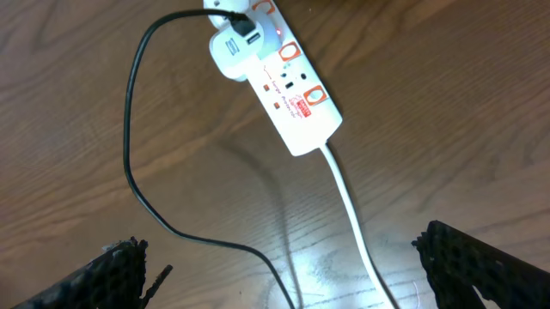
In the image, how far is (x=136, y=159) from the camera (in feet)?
1.206

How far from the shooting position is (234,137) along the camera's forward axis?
337 millimetres

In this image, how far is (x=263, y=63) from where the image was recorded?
0.971ft

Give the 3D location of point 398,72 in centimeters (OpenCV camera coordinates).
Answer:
(13.4, -8.6, 29.6)

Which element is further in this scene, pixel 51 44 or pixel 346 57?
pixel 51 44

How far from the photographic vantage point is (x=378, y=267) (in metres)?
0.315

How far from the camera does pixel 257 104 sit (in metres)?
0.328

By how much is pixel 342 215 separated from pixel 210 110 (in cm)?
19.9

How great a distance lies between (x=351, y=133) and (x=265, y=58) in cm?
12.5

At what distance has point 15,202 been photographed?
0.417m

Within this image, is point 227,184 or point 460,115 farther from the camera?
point 227,184

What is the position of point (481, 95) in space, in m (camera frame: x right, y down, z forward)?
(0.212, -0.059, 0.280)

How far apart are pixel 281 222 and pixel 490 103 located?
0.255 meters

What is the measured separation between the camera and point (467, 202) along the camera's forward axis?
29.0cm

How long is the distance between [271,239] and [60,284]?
28.7 cm

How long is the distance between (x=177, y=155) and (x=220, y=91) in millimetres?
99

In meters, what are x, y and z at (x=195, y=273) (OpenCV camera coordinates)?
(-0.101, 0.158, 0.364)

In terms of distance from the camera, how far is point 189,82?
13.49 inches

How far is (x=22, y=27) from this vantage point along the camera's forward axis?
386 millimetres

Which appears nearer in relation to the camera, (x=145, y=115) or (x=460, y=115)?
(x=460, y=115)

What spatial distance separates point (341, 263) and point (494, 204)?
6.75 inches
